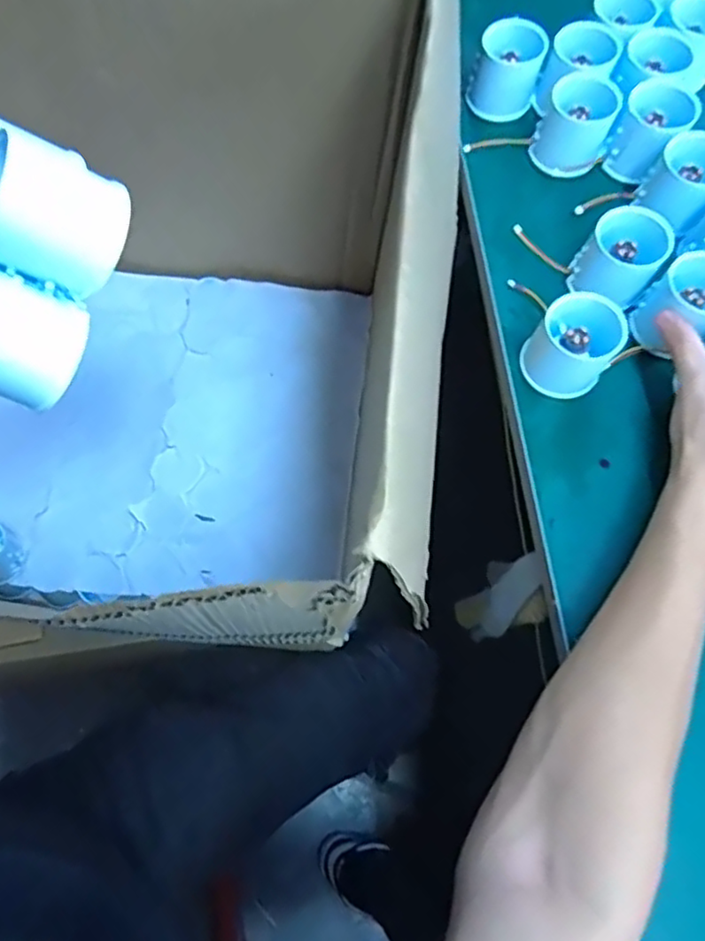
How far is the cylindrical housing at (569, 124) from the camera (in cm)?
50.9
